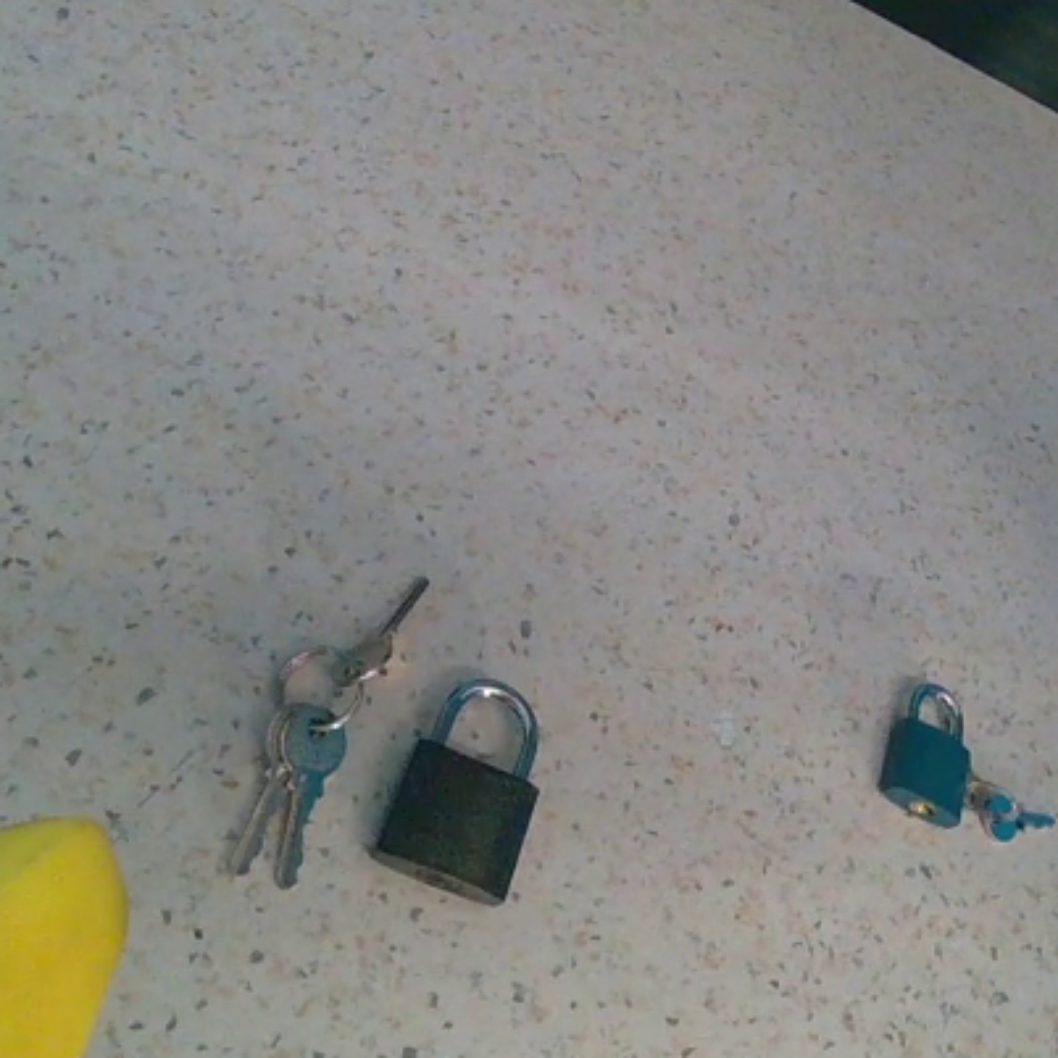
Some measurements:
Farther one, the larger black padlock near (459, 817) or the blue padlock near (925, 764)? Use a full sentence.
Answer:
Of the pair the larger black padlock near (459, 817) and the blue padlock near (925, 764), the one farther out is the blue padlock.
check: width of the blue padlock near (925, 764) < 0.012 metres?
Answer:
No
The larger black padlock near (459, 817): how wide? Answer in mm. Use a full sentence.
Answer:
In reality, the larger black padlock near (459, 817) is 31 millimetres wide.
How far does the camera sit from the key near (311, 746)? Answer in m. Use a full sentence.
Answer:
Measured from the camera, the key near (311, 746) is 0.234 metres away.
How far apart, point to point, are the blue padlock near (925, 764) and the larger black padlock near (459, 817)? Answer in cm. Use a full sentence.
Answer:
The straight-line distance between the blue padlock near (925, 764) and the larger black padlock near (459, 817) is 14.4 centimetres.
